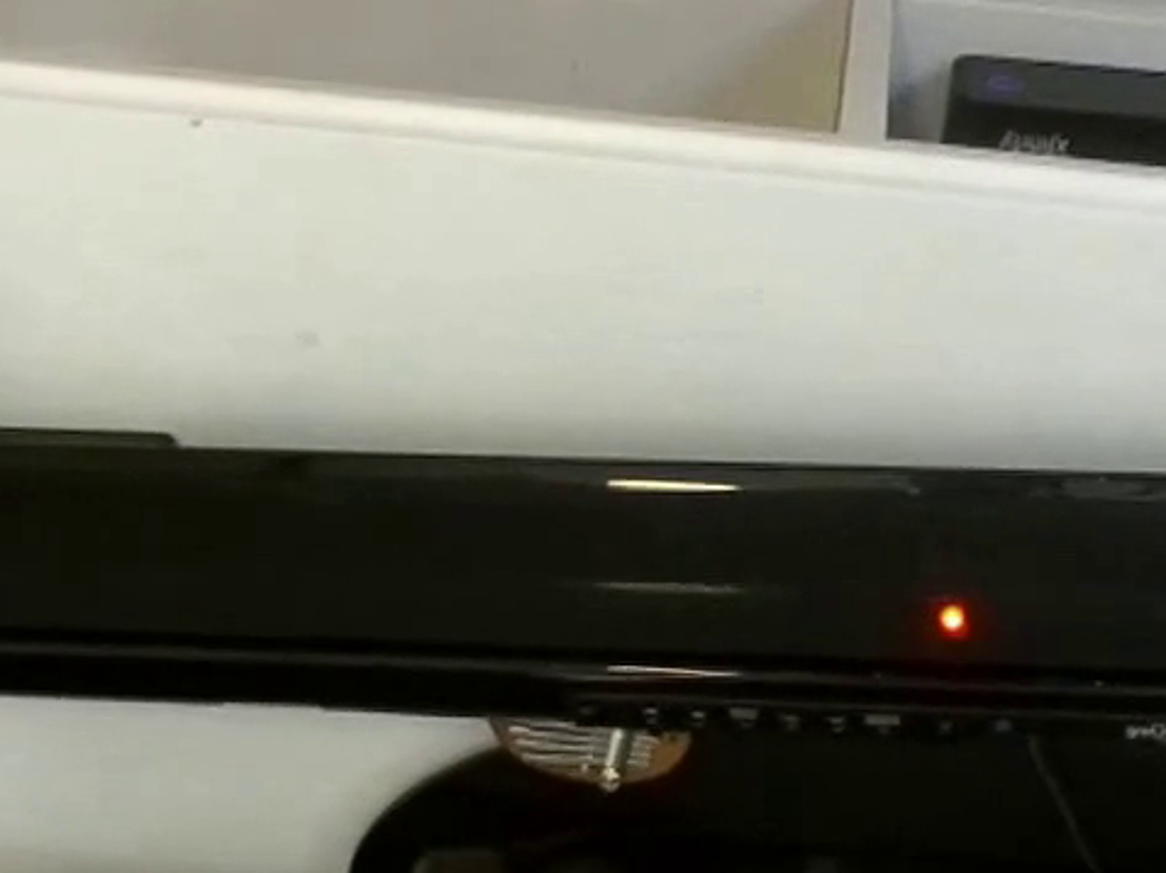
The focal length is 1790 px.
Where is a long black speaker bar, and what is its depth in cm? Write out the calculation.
Pixel: (354, 559)
Edges: (897, 731), (906, 468)
Span in pixels = √((906 - 897)² + (731 - 468)²) = 263 px
True span ≈ 7.5 cm
Depth = focal length · true span / span in pixels = 1790 · 7.5 / 263 = 51.0 cm
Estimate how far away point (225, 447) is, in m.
0.567
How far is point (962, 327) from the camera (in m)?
0.510
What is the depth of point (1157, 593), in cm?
48.7
